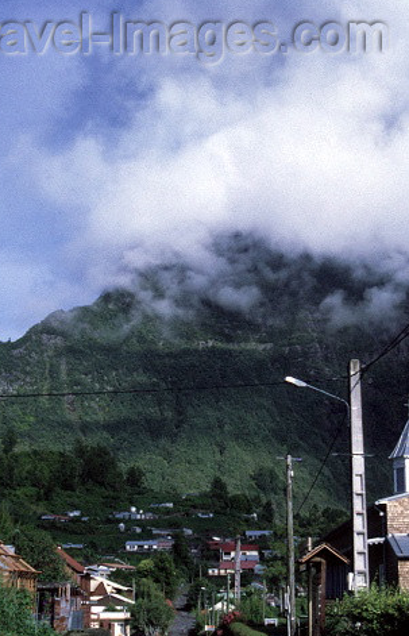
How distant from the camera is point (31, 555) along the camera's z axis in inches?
2351

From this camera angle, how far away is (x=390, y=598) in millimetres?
13570

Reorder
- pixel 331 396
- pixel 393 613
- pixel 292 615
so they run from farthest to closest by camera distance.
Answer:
pixel 292 615
pixel 331 396
pixel 393 613

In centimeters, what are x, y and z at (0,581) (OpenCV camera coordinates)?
(-754, 975, 3259)

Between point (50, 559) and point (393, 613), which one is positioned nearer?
point (393, 613)

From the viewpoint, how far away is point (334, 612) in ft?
54.8

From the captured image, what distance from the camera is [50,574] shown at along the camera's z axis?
60267 mm

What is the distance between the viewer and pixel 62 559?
72041mm

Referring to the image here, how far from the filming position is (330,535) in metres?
36.1

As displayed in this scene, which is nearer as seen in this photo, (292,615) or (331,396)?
(331,396)

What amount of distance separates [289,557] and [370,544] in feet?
17.8

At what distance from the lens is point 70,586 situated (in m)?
61.1

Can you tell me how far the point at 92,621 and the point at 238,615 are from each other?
92.1 feet

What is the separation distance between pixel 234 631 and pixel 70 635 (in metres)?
9.12

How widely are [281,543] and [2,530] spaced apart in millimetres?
21491

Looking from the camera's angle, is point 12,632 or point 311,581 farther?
point 12,632

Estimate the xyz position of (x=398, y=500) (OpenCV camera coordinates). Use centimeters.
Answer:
(607, 571, 2800)

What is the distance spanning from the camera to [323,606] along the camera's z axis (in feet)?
62.1

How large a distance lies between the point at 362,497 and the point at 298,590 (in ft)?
170

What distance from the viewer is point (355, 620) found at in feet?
48.8

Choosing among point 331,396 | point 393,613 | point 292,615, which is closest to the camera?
point 393,613

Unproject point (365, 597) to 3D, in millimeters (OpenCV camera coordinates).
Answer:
(2666, 4640, 14766)

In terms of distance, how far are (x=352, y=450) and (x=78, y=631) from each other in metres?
33.3
